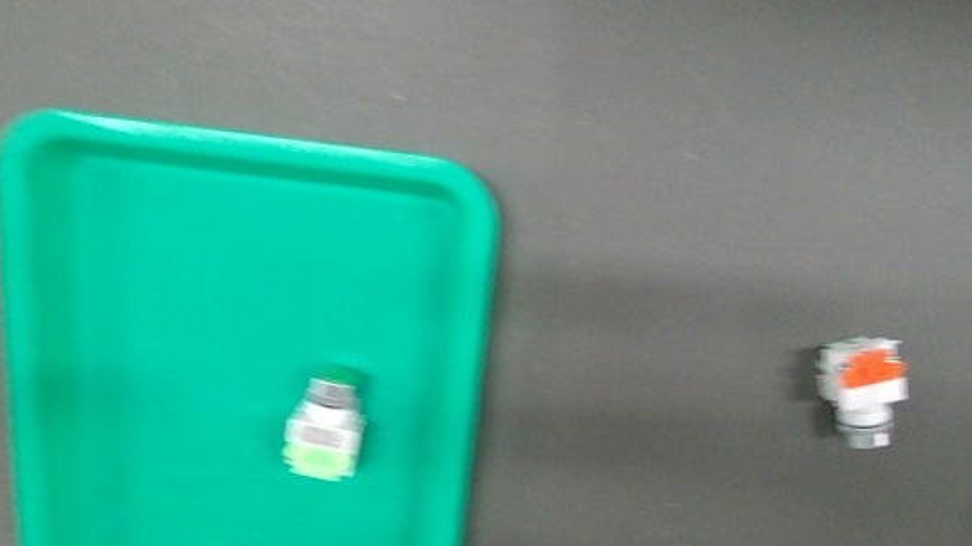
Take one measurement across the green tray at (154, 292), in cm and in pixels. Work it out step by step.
Real size ~ 27.2 cm
Edges: (4, 369), (476, 425)
Size in the image = sqrt((476 - 4)**2 + (425 - 369)**2) = 475 px
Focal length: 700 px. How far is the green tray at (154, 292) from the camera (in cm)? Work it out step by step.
Distance = focal length * real size / size in the image = 700 * 27.2 / 475 = 40.1 cm
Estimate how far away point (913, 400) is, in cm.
44.4
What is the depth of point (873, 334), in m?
0.431
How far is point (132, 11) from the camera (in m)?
0.369
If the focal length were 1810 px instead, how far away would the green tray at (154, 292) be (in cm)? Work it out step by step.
Distance = focal length * real size / size in the image = 1810 * 27.2 / 475 = 103.6 cm
